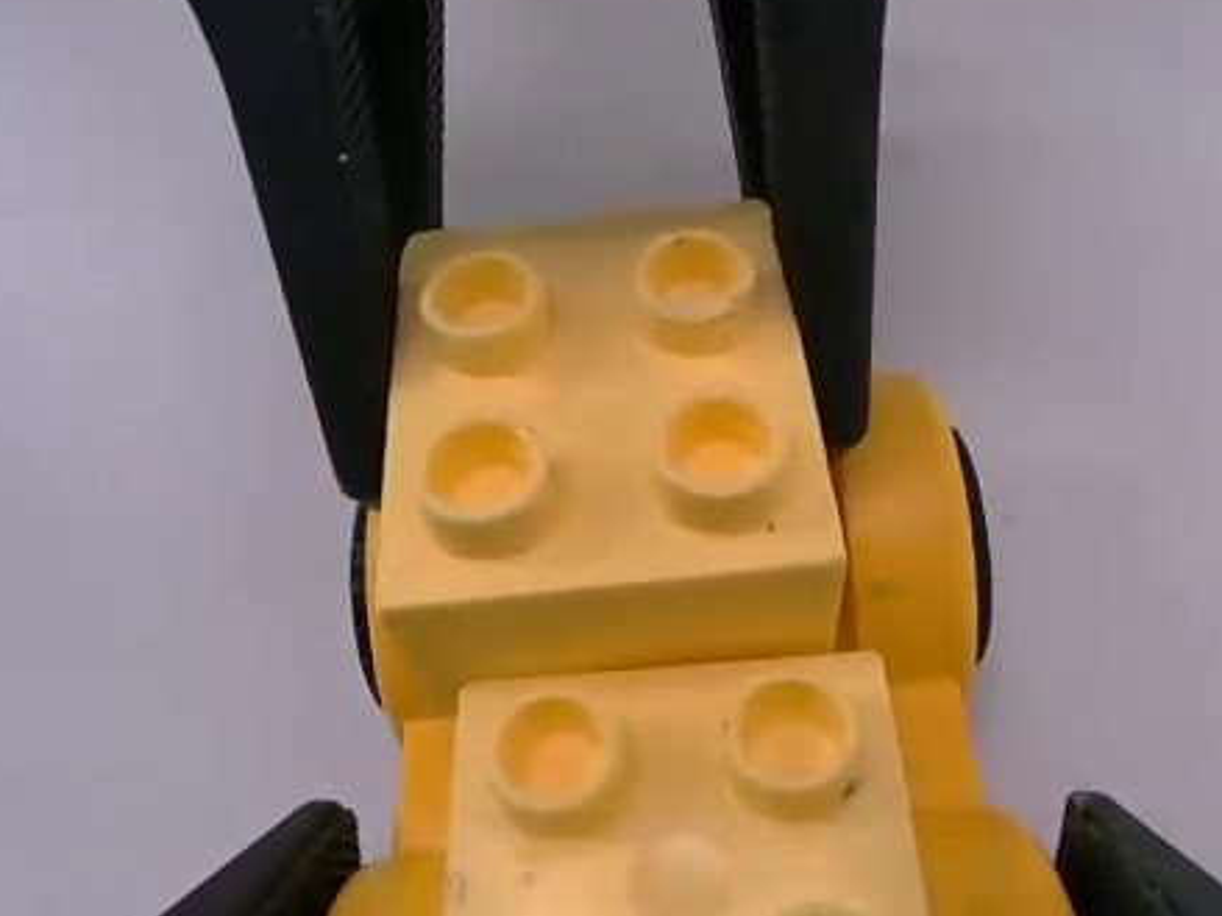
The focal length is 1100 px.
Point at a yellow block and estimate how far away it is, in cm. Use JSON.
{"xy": [900, 488], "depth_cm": 9.9}
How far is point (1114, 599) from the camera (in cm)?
12.6
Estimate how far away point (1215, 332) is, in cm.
15.0
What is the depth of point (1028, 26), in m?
0.198
